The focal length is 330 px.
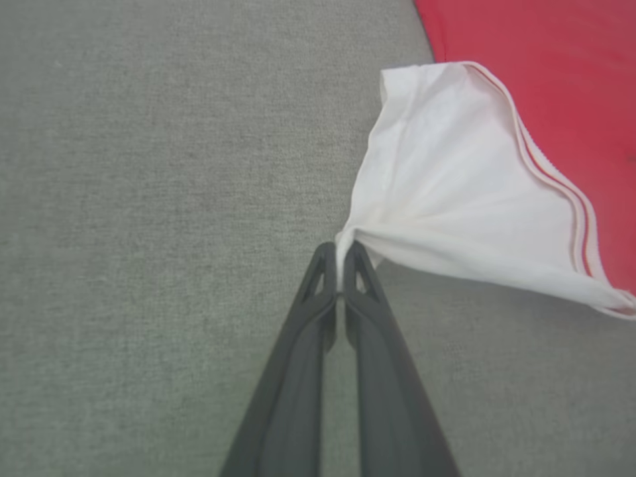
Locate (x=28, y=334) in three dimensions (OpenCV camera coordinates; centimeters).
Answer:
(-11.6, 3.8, 14.0)

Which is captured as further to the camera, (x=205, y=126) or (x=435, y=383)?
(x=205, y=126)

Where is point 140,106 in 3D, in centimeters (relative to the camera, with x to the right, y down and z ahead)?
(-9.5, -7.1, 18.3)

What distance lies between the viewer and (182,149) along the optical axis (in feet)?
0.560

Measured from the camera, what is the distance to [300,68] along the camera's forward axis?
19.7 cm

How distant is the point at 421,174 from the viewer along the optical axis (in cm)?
15.4

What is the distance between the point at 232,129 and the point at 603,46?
29.0cm

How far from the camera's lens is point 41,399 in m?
0.132

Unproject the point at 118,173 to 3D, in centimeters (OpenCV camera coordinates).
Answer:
(-9.6, -3.2, 16.6)

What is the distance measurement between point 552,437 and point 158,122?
0.791ft

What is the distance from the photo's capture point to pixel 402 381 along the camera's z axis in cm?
6.2

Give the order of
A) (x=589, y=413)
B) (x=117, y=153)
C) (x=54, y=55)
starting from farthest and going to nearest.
(x=54, y=55) > (x=117, y=153) > (x=589, y=413)

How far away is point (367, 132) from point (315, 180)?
4.3cm

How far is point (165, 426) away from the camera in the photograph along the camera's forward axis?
12.9 cm

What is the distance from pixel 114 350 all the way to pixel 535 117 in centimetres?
25.5

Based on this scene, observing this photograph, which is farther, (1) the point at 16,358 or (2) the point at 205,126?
(2) the point at 205,126

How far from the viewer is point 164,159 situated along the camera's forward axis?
16.9 cm

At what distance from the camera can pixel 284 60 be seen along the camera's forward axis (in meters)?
0.200

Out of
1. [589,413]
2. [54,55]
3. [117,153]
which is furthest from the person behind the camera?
[54,55]

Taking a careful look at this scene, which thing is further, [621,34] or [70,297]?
[621,34]

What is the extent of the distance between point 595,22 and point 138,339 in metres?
0.389

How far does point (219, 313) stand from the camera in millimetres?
143

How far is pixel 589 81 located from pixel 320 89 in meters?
0.193
